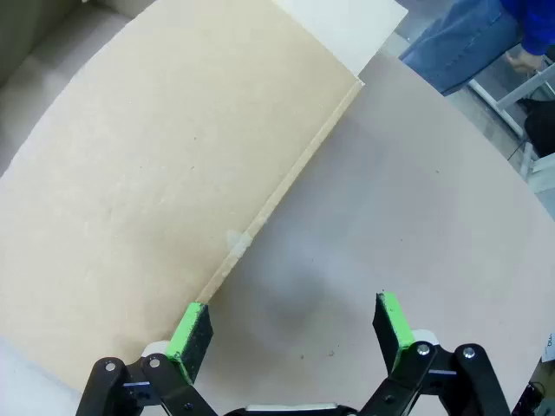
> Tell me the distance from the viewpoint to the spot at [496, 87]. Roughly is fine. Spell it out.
One hundred thirty-seven centimetres.
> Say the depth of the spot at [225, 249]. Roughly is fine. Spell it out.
Fifteen centimetres.
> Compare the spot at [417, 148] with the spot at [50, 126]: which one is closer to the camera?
The spot at [50, 126].
